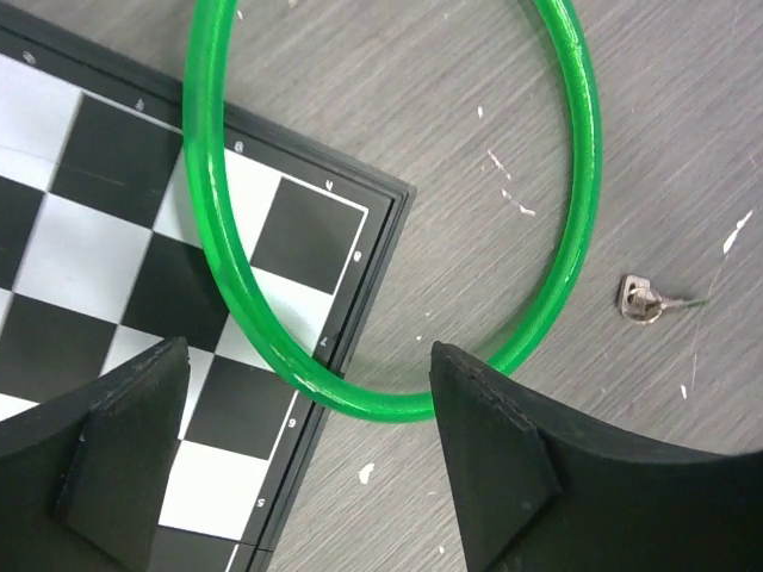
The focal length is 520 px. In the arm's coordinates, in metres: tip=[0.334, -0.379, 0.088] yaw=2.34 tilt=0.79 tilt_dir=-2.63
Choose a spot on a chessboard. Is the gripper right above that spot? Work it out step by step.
Chessboard: pixel (10, 267)
Where the gripper would land: (283, 328)
Gap right in the image ≈ -0.089 m
Gap up in the image ≈ 0.023 m
Image right, in the arm's axes = (cos(yaw), sin(yaw)) = (cos(2.34), sin(2.34)) = (-0.696, 0.718)
Image up, in the arm's axes = (-sin(yaw), cos(yaw)) = (-0.718, -0.696)
Move = gap right × image right + gap up × image up = -0.089 × (-0.696, 0.718) + 0.023 × (-0.718, -0.696) = (0.045, -0.080) m
New position = tip + move = (0.334, -0.379) + (0.045, -0.080) = (0.379, -0.459) m
Distance to move = √(0.045² + (-0.080)²) = 0.092 m
Lined up (within 0.02 m)? 0.092 ≥ 0.02, so no
